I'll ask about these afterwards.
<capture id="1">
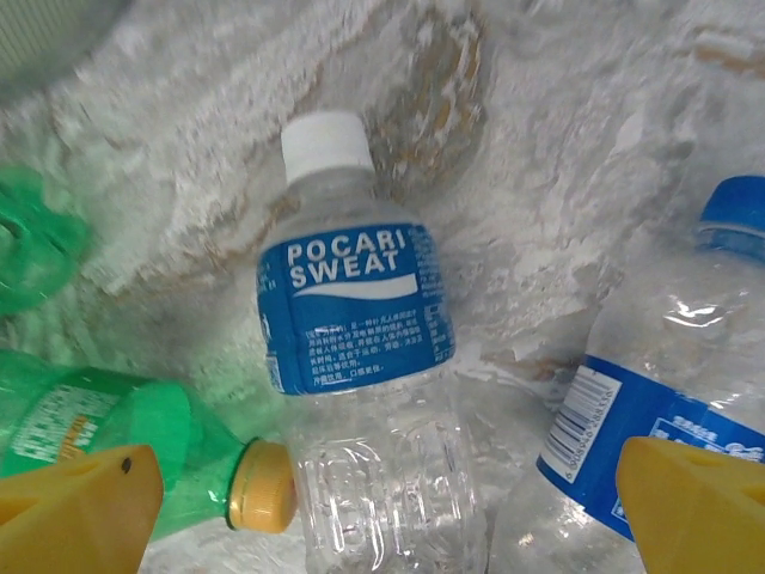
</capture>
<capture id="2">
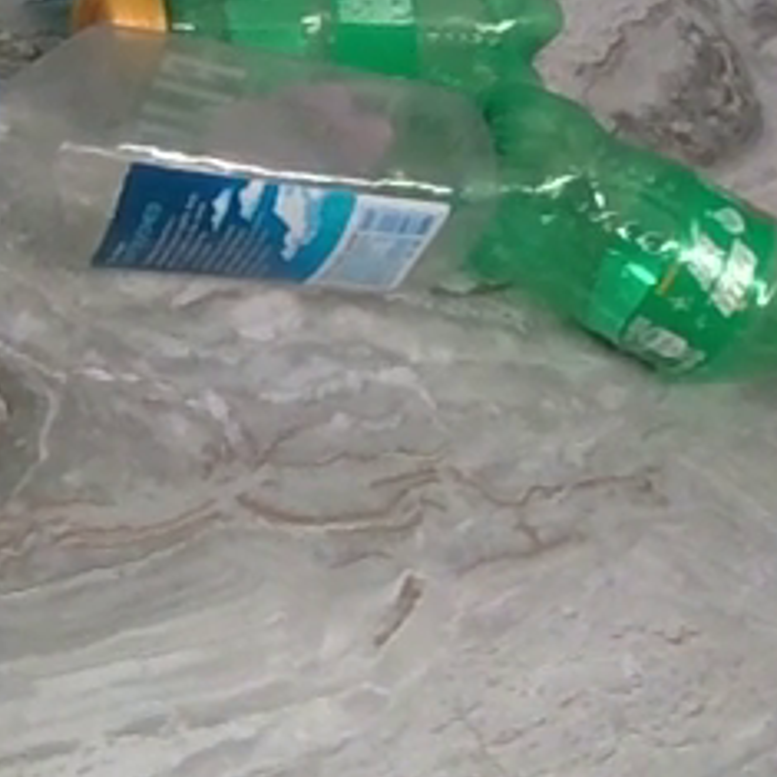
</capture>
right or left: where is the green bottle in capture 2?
right
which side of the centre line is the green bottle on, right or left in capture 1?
left
